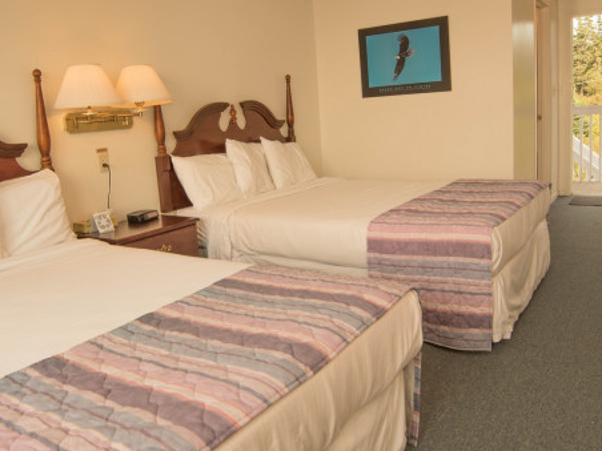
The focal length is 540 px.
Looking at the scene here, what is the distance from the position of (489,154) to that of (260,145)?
183 centimetres

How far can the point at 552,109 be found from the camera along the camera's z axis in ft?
19.1

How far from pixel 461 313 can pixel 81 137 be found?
86.4 inches

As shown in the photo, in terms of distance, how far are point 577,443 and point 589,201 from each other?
4.44 m

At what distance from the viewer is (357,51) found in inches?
185

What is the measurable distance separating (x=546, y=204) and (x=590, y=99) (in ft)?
17.9

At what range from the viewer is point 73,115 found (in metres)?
2.89

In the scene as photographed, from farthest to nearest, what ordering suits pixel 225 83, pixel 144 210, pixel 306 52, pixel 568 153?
pixel 568 153 > pixel 306 52 > pixel 225 83 > pixel 144 210

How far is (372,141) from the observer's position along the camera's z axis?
191 inches

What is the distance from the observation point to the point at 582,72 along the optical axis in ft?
25.9

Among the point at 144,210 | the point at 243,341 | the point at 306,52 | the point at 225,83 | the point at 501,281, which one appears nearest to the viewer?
the point at 243,341

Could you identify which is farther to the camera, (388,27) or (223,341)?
(388,27)

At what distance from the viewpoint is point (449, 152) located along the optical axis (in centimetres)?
451

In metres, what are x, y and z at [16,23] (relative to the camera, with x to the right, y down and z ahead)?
(-1.42, -1.01, 2.59)

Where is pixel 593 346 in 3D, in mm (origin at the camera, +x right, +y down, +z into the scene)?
(1360, 559, 2607)

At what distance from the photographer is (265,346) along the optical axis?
134cm

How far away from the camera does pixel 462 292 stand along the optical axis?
255 centimetres

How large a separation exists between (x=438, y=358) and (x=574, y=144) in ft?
16.9

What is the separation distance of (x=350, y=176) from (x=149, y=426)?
13.7 ft

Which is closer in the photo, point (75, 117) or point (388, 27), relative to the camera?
point (75, 117)

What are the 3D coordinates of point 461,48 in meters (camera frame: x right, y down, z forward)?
(1.27, -1.41, 4.26)

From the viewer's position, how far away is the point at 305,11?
4.75m

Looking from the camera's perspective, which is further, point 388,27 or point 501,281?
point 388,27
